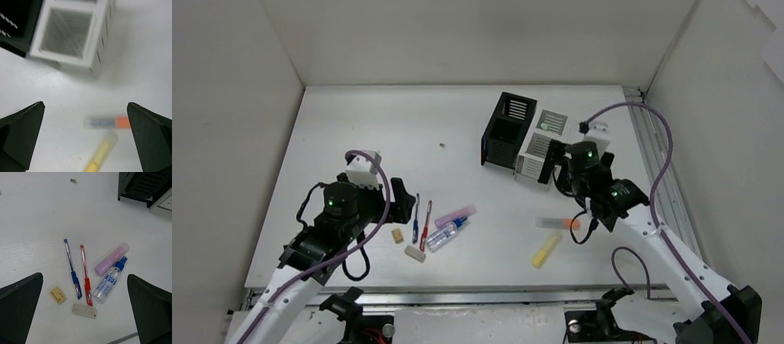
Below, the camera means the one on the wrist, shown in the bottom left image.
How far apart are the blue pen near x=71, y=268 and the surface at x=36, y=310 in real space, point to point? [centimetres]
around 12.0 cm
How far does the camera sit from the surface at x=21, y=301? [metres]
around 0.105 m
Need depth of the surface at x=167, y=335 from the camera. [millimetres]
around 71 mm
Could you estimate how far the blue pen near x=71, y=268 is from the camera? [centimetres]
around 33.4 cm
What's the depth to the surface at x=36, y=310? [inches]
around 11.8 in
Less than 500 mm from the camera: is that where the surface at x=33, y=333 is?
yes
